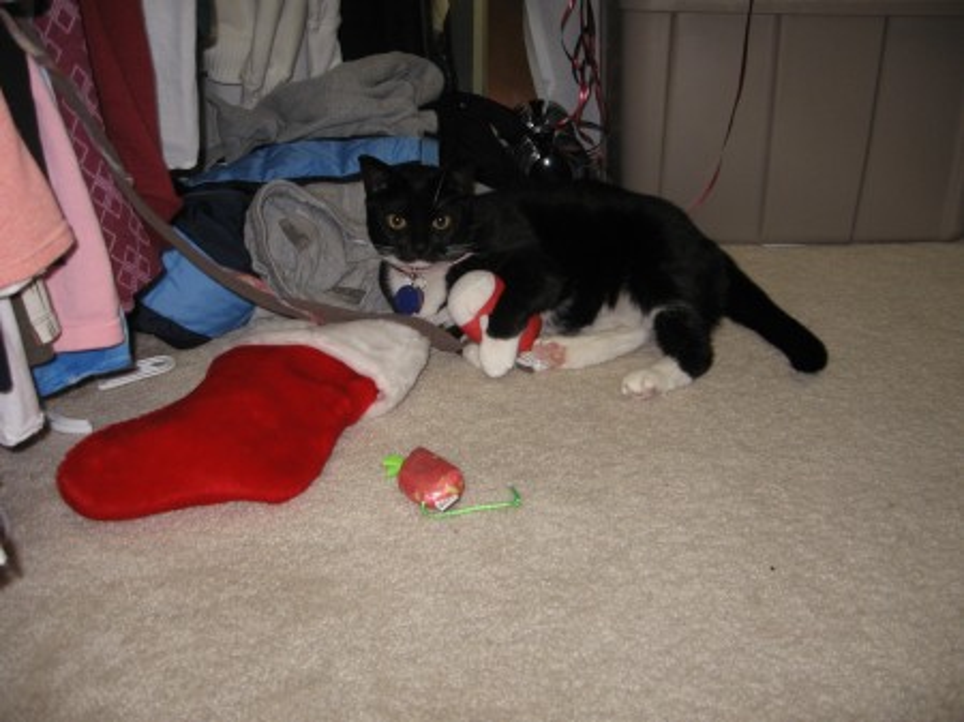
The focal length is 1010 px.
the blue fabric at (320,159) vs the green string on toy at (476,508) farther - The blue fabric
the black and white cat at (570,273) range from camera - 46 inches
the red christmas stocking at (247,420) z distance from camera - 37 inches
